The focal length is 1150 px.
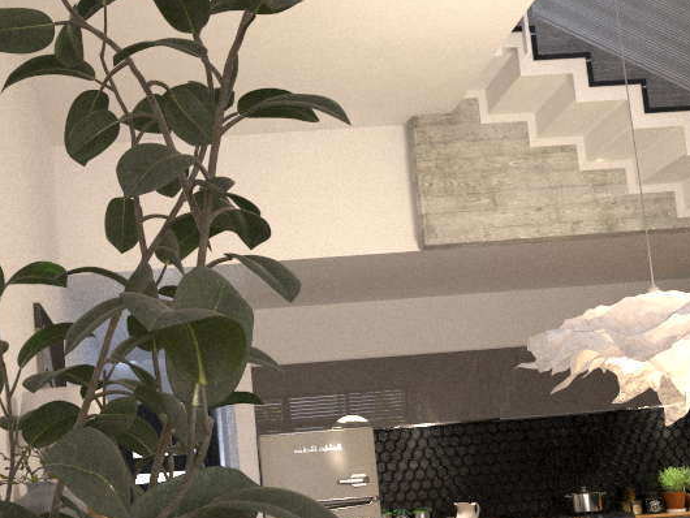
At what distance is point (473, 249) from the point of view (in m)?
7.47

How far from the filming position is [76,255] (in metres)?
7.01

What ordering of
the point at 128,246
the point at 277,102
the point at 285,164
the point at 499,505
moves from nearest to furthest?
the point at 277,102 → the point at 128,246 → the point at 285,164 → the point at 499,505

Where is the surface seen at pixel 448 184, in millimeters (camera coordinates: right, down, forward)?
(632, -456, 7267)

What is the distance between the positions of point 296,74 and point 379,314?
3163mm

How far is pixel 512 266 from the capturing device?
8230 mm

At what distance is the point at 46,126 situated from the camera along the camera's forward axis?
22.2 feet

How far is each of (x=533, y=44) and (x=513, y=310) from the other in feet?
10.4

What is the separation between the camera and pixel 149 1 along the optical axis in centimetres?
526

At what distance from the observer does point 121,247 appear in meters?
2.44

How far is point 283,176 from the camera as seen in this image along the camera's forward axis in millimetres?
7307

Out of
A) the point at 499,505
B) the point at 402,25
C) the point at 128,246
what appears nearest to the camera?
the point at 128,246

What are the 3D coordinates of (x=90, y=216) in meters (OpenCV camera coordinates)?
(-1.57, -0.26, 7.07)

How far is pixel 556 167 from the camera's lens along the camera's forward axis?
7392 mm

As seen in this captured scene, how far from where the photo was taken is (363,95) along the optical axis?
22.5ft

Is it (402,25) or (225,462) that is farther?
(225,462)

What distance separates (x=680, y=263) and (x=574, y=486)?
188 centimetres

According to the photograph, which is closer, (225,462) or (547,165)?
(547,165)

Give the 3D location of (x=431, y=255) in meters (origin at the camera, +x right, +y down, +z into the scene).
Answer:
(0.55, -0.02, 7.55)

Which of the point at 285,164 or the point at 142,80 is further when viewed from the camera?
the point at 285,164

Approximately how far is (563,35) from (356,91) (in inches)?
63.0

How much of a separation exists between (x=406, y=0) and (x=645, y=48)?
5.63ft

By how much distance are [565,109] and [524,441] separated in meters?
3.19
